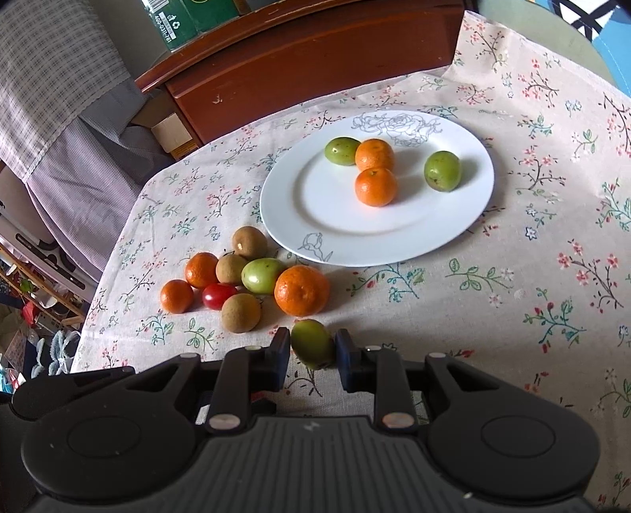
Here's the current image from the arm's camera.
The z-distance from the camera to pixel column 401, row 131 is 270 mm.
The z-distance from the camera to the largest at column 302, row 290 is 174 mm.
The z-distance from the camera to the white plate at column 315, row 205 is 247 mm.
The z-distance from the camera to the green fruit at column 312, row 343 is 134 mm.
The z-distance from the camera to pixel column 488, row 300 is 151 mm.
The z-distance from the camera to pixel column 234, row 334 is 199 mm.
The distance from pixel column 401, row 131 to the green fruit at column 312, row 343 is 232 mm.
The camera's distance to pixel column 481, row 299 comes out to 153 mm.
